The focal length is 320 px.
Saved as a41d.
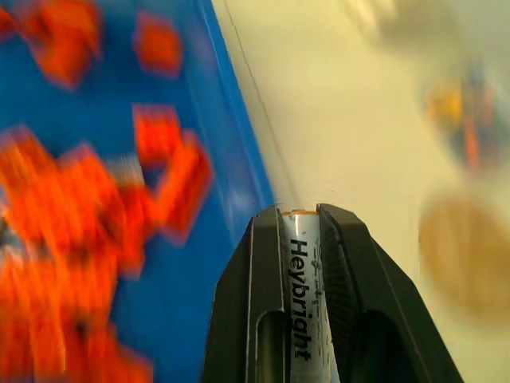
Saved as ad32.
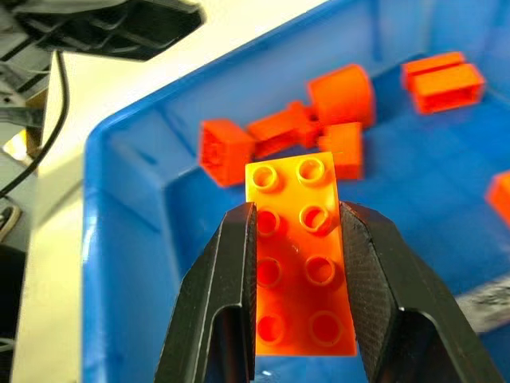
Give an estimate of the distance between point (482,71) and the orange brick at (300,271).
6.8 inches

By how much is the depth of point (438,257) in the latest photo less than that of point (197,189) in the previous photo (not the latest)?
3.3 inches

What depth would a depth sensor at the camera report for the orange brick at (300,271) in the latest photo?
3.6 inches

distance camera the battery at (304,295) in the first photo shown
3.3 inches

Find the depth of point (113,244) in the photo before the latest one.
7.4 inches

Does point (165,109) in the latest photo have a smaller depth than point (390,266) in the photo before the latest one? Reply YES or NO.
NO

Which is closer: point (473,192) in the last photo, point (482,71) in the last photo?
point (473,192) in the last photo

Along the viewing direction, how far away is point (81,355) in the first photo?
6.3 inches

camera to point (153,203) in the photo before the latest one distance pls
8.0 inches

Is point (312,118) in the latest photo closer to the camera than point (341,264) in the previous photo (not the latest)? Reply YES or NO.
NO

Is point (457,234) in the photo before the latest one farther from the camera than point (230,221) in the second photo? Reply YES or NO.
YES

